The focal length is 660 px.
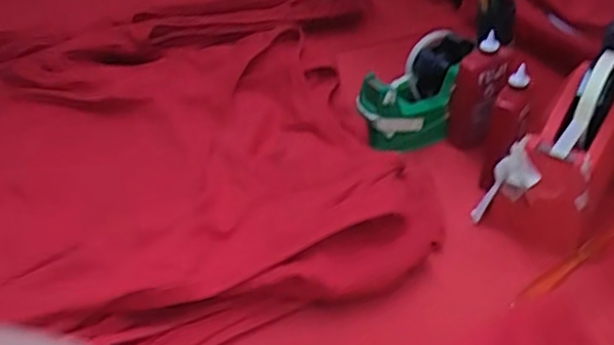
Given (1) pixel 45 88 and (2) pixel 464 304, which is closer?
(2) pixel 464 304

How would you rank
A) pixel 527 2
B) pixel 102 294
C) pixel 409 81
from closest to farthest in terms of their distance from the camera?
pixel 102 294
pixel 409 81
pixel 527 2

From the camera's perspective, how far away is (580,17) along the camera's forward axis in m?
0.73

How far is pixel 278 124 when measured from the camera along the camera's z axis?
693 millimetres

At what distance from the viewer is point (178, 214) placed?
542 millimetres

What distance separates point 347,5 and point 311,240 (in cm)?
46.9

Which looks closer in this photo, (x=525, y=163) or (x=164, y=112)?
(x=525, y=163)

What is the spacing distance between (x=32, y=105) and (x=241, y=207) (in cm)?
30.2

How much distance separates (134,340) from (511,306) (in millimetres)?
282

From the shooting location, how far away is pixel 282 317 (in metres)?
0.51

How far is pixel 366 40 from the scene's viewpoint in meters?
0.86

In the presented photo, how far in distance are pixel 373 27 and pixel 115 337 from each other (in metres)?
0.55

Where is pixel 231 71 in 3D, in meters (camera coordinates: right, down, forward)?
(-0.084, -0.112, 0.732)

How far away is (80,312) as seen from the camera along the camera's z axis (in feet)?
1.53

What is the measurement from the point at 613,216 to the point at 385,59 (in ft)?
1.17

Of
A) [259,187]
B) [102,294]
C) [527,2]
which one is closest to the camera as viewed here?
[102,294]

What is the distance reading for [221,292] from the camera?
19.54 inches

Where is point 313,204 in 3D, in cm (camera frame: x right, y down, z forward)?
(0.5, 2.6, 55.2)

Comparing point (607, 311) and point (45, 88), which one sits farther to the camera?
point (45, 88)

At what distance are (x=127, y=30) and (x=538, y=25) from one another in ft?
1.60

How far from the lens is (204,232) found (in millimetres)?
529

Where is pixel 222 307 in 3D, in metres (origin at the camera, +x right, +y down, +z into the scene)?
(-0.063, 0.102, 0.502)

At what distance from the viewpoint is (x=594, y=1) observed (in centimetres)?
73.8
